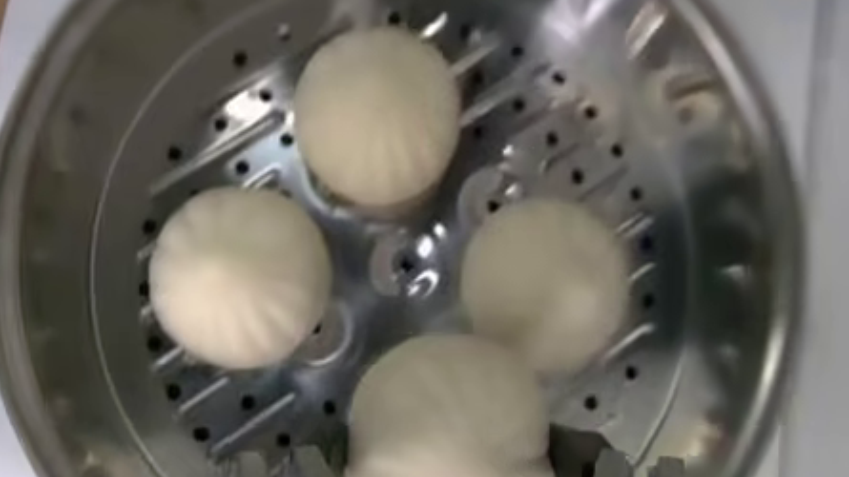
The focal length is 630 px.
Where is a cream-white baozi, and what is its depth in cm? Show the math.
Location: (241, 262)
Opposite edges: (149, 277), (331, 277)
Size in pixels = 331 - 149 = 182 px
Real size: about 7.2 cm
Depth = focal length * real size / size in pixels = 630 * 7.2 / 182 = 24.9 cm
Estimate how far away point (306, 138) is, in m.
0.271
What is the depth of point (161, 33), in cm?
26.4
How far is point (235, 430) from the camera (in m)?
0.282
